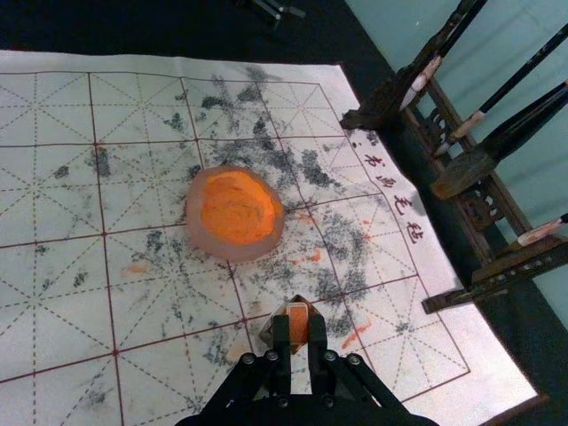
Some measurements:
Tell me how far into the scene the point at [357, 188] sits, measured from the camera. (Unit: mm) 407 mm
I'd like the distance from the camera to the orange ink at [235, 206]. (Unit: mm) 333 mm
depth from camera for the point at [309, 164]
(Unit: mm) 410 mm
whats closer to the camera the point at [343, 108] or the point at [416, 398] the point at [416, 398]
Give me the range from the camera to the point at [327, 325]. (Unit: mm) 312 mm
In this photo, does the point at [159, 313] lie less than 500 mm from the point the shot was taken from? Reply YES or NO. YES
